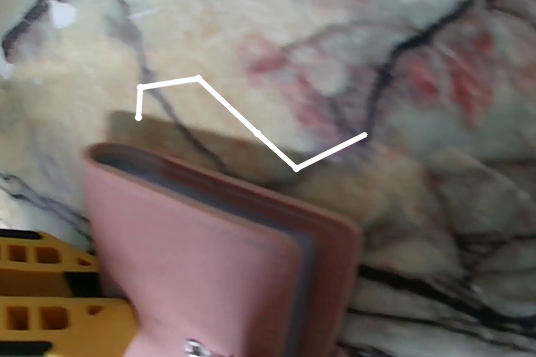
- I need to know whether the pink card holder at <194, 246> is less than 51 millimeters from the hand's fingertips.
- Yes.
